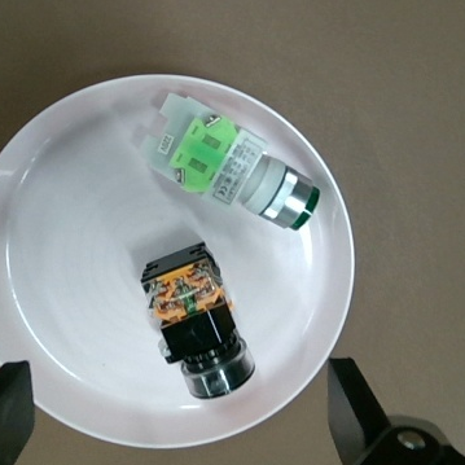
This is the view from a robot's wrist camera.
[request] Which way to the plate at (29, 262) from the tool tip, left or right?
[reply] From what I can see, left.
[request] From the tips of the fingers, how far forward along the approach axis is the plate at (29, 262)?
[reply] It's 4 in.
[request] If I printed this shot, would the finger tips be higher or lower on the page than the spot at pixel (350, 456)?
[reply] In the shot, the finger tips appear higher than the spot at pixel (350, 456).
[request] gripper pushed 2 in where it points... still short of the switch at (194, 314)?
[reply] Yes.
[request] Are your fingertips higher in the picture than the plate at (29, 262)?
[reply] No.
